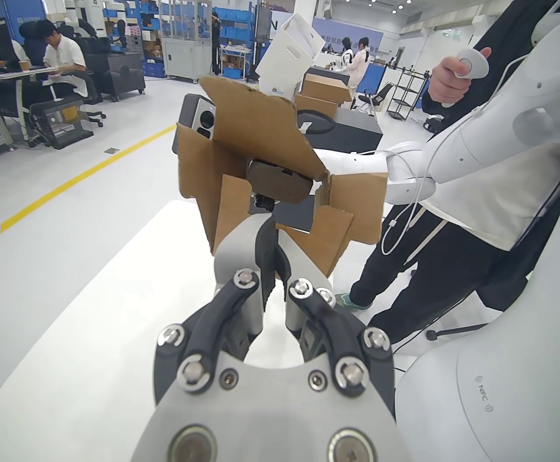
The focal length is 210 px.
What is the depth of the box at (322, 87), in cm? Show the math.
Real size ≈ 22.7 cm
Edge pixels: (303, 83), (350, 94)
Size in pixels = √((350 - 303)² + (94 - 83)²) = 48 px
Distance from the camera = focal length × real size / size in pixels = 210 × 22.7 / 48 = 99.3 cm
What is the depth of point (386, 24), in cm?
563.8
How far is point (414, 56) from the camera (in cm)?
561.1
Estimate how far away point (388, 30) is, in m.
5.714
